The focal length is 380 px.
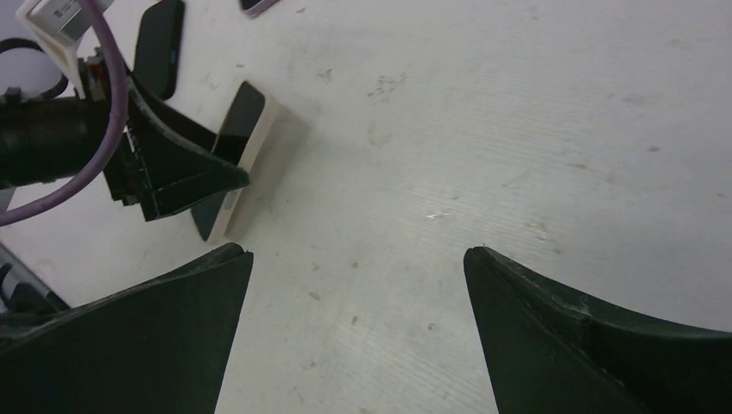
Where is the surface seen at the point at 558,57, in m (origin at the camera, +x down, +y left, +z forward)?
(-0.109, -0.144, 0.273)

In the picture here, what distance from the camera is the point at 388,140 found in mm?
319

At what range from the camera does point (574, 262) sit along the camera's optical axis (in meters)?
0.240

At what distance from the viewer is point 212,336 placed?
0.115m

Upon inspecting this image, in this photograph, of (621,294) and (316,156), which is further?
(316,156)

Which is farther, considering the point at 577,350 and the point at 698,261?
the point at 698,261

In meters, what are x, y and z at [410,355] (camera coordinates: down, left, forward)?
(0.109, -0.034, 0.271)

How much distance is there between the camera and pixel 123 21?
565mm

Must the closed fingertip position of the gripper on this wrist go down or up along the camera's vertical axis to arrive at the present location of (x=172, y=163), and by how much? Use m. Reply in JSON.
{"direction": "up", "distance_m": 0.050}

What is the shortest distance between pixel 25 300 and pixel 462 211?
578 mm

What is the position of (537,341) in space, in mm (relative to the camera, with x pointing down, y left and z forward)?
(33, -42, 91)

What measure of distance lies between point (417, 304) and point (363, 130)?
15.5 cm

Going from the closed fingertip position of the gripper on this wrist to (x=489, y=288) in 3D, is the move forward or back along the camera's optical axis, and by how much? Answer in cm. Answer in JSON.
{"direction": "back", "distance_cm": 2.5}

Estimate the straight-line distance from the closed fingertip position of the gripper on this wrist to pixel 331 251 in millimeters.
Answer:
173

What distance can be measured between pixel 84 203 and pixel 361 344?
0.449 metres

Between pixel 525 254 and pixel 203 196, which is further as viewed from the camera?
pixel 203 196

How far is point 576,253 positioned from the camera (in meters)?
0.241

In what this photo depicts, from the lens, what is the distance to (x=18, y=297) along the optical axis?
1.644 ft

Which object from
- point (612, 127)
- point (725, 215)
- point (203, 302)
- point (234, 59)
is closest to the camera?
point (203, 302)

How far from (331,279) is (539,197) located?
0.173 m

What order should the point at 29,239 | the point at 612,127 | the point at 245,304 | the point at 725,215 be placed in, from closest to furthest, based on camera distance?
the point at 725,215 < the point at 612,127 < the point at 245,304 < the point at 29,239

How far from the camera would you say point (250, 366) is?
0.329 meters

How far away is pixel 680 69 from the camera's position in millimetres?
238

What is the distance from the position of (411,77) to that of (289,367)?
26.8 centimetres

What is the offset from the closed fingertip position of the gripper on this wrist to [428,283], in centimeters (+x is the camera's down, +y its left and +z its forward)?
(3.9, -5.1, 12.8)

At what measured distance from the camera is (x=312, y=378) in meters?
0.301

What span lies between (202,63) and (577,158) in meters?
0.423
